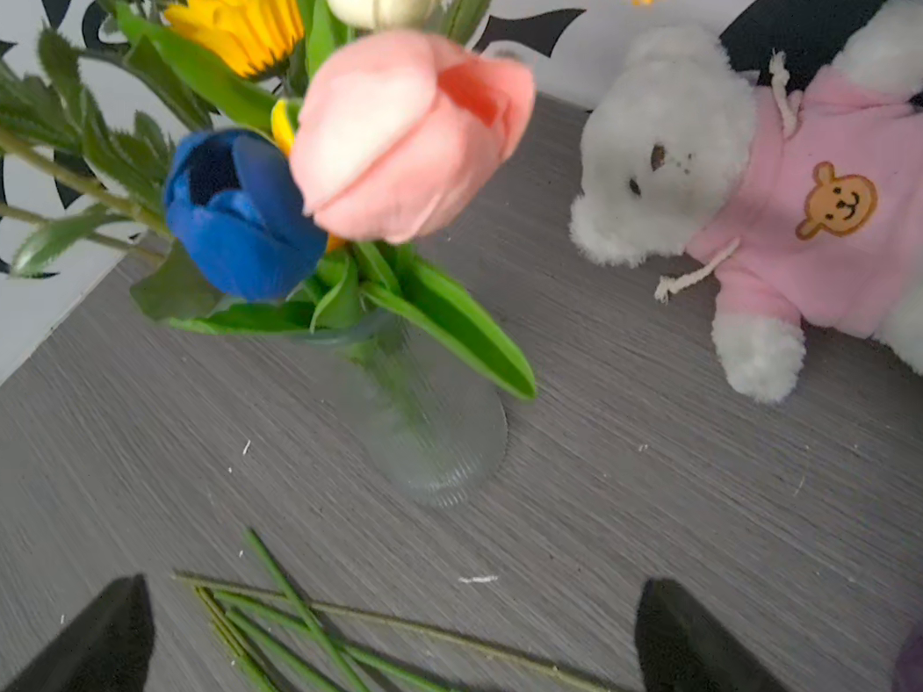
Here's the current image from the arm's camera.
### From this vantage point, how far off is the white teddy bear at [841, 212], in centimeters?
31.3 centimeters

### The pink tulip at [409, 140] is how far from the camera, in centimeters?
9.2 centimeters

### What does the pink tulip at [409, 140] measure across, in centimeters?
3.4 centimeters

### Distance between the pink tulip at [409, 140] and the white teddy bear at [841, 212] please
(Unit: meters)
0.317 meters

